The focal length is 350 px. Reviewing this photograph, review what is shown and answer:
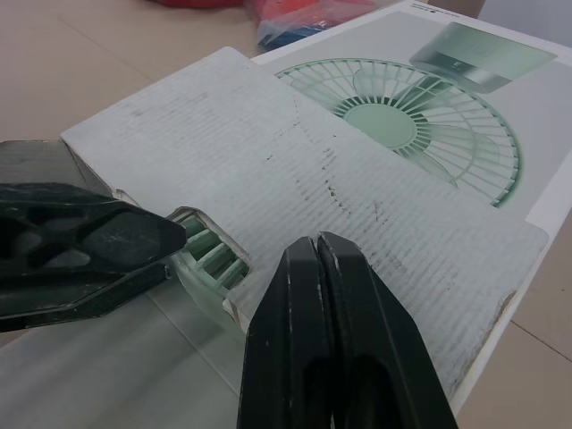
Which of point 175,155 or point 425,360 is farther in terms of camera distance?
point 175,155

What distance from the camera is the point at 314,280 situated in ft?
0.246

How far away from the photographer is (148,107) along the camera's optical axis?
5.50 inches

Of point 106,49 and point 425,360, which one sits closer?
point 425,360

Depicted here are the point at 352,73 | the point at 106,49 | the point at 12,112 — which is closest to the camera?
the point at 352,73

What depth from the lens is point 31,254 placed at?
0.256 feet

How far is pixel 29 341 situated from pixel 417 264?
0.179 m

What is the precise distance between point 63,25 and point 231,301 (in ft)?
1.447

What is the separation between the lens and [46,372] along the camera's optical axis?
15.7 cm

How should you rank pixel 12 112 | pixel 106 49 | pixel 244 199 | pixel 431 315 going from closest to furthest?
pixel 431 315
pixel 244 199
pixel 12 112
pixel 106 49

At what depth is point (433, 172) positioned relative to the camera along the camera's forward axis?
12.8 cm

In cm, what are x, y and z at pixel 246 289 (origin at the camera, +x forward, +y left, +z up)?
(9.4, 1.1, -2.0)

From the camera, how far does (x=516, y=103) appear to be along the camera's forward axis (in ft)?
0.520

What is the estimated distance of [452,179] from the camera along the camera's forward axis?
4.95 inches

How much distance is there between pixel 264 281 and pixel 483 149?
102 millimetres

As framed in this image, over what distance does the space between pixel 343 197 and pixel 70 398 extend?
14.5cm

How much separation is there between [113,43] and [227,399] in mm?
370

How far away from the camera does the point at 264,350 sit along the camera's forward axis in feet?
0.203

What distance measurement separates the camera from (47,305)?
0.082 meters

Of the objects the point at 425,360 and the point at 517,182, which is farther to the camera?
the point at 517,182

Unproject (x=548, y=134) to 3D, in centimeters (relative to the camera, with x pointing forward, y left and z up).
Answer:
(14.5, -11.0, 3.4)

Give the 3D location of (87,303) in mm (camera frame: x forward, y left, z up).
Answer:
(88, 50, -22)

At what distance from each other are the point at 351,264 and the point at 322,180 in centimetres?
4.7
